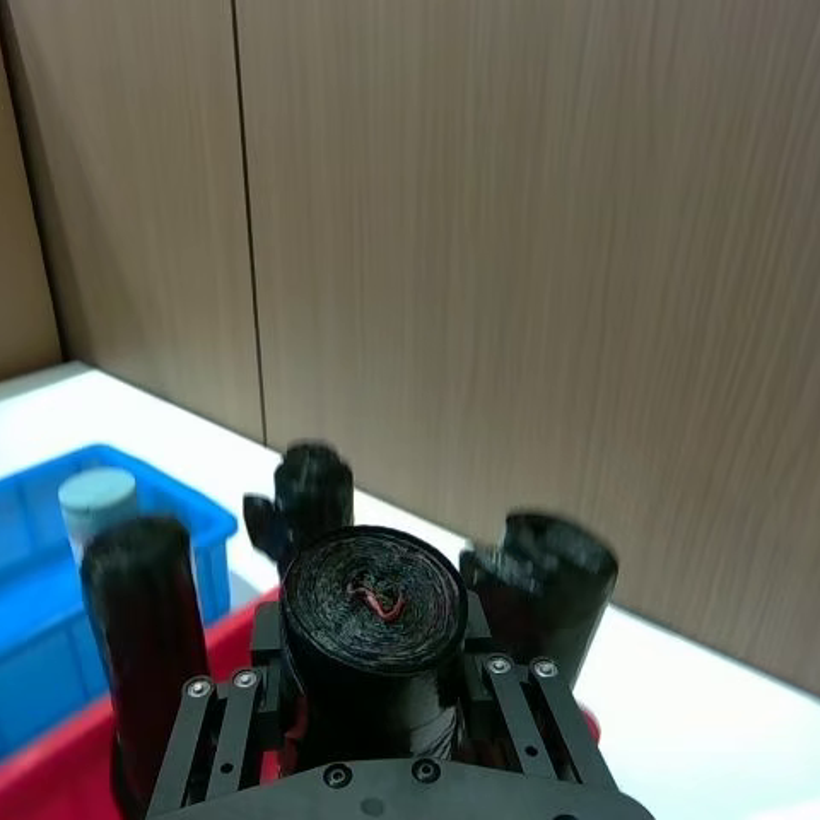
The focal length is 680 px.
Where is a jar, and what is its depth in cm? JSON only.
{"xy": [98, 508], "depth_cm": 42.9}
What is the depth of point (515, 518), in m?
0.273
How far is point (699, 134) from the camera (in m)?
0.339
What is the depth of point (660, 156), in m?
0.355
